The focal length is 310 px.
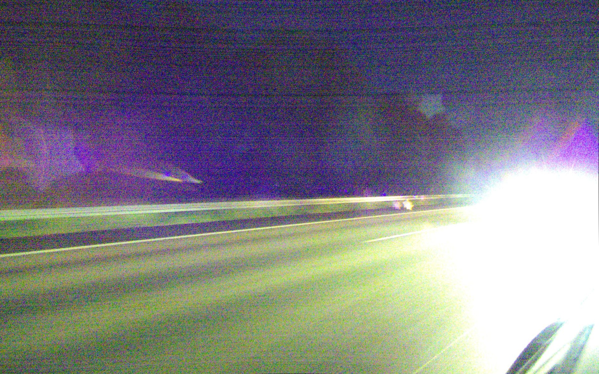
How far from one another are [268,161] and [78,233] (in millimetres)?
15521

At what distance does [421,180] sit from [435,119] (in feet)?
75.3

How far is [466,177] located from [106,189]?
7036 centimetres

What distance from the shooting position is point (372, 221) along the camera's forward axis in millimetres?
12789

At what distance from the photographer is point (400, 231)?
9909 millimetres

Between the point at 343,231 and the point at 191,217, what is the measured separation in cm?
646

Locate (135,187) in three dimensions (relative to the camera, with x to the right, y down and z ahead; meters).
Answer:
(-8.73, 0.23, 16.89)

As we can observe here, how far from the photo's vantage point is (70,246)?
296 inches

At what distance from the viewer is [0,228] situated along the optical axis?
356 inches

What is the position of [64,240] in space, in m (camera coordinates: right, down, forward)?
(-6.21, 1.48, 8.32)

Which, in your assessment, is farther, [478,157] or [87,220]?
[478,157]

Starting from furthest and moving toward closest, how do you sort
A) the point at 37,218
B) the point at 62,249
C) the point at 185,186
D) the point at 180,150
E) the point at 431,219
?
the point at 180,150
the point at 185,186
the point at 431,219
the point at 37,218
the point at 62,249

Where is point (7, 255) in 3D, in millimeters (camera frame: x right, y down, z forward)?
(-6163, 1483, 6614)

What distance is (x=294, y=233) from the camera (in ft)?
32.0

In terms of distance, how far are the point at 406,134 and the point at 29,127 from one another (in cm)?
2945

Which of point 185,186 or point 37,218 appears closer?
point 37,218

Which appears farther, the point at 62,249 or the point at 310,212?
the point at 310,212

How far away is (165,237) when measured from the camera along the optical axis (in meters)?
8.84

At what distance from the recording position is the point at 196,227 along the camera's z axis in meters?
10.9

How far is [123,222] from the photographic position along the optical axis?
10.9m

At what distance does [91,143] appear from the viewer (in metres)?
15.9

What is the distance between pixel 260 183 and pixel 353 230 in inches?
610

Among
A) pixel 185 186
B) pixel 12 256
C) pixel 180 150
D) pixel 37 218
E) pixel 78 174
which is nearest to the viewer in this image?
pixel 12 256
